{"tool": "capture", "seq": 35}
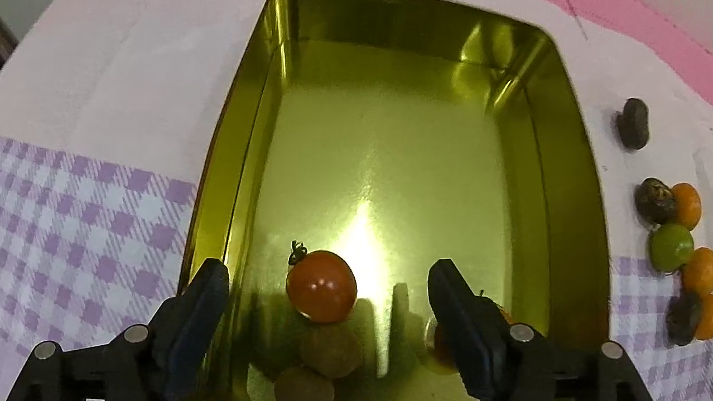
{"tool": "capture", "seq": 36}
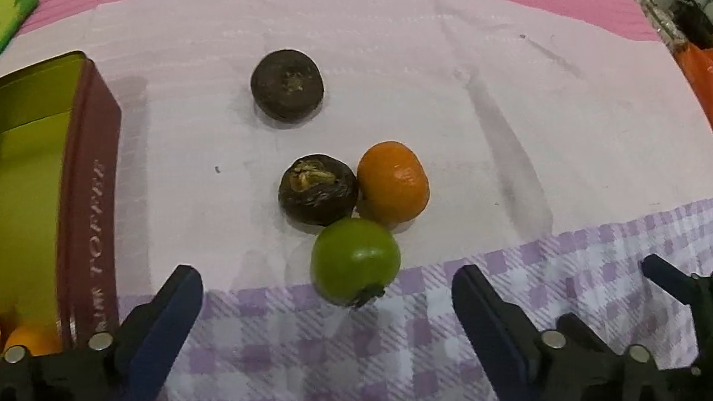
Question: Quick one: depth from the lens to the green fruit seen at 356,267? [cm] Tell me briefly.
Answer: Looks like 12.7 cm.

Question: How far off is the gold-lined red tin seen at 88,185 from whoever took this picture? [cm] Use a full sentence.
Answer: The camera is 13.2 cm from the gold-lined red tin seen at 88,185.

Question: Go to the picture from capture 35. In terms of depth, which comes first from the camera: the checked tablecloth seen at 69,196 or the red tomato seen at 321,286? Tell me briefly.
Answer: The red tomato, by the look of it.

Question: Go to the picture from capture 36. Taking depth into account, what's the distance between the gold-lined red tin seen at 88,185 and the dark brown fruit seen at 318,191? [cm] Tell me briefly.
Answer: I'd say 10.8 cm.

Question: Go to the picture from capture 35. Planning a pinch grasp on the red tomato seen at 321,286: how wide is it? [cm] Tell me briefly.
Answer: 2.9 cm

